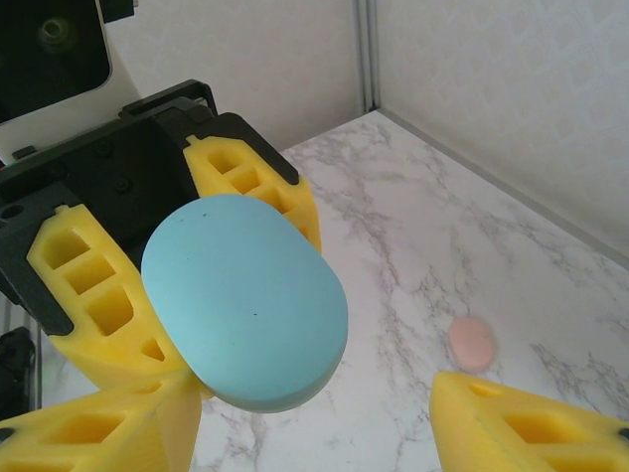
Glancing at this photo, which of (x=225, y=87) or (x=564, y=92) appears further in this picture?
(x=225, y=87)

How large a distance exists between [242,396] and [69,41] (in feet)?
0.338

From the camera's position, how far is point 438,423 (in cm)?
8.7

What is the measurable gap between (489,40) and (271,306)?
0.592 meters

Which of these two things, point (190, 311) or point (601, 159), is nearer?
point (190, 311)

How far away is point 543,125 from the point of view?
52.6 cm

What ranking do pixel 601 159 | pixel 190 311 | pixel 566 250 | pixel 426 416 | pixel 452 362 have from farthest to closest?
1. pixel 566 250
2. pixel 601 159
3. pixel 452 362
4. pixel 426 416
5. pixel 190 311

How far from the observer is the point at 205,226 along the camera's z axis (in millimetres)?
100

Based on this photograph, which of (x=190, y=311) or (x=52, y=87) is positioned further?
(x=52, y=87)

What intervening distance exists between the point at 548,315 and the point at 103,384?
0.486 meters

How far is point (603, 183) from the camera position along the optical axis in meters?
0.487

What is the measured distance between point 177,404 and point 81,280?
0.049m

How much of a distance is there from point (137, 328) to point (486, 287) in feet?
1.564

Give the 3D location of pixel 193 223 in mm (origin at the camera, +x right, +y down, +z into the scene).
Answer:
(-31, -3, 101)

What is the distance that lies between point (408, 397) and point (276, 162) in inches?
14.29

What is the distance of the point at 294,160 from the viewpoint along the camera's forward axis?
75.9 centimetres

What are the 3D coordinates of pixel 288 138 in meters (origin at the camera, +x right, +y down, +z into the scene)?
(-0.056, -0.211, 0.851)

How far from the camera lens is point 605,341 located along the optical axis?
42.3cm

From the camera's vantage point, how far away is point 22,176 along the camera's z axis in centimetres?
12.1

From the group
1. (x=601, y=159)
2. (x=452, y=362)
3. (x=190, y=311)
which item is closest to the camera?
(x=190, y=311)

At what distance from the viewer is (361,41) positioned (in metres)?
0.783

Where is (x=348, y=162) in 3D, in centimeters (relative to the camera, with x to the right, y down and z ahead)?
(6.2, -13.6, 72.6)

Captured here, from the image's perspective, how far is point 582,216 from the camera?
1.755 ft
